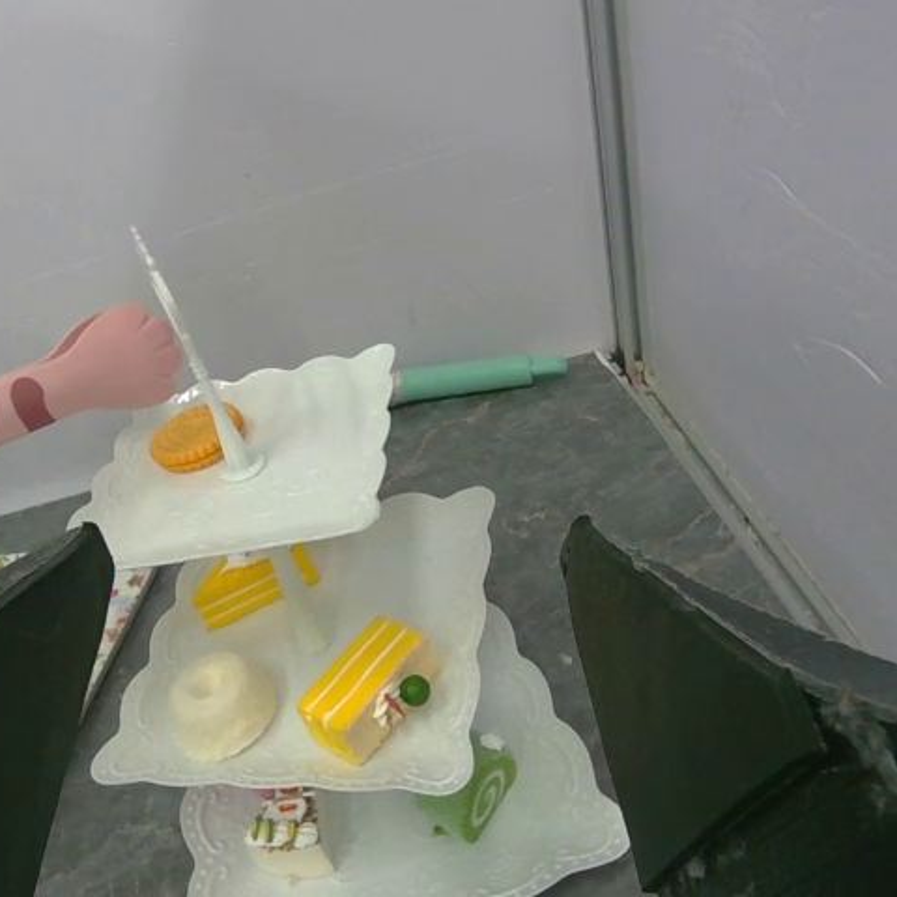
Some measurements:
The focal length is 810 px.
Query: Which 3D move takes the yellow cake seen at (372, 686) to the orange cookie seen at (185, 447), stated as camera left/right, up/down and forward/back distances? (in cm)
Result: left: 9.0 cm, then up: 11.0 cm, then forward: 1.8 cm
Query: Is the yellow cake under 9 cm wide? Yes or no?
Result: yes
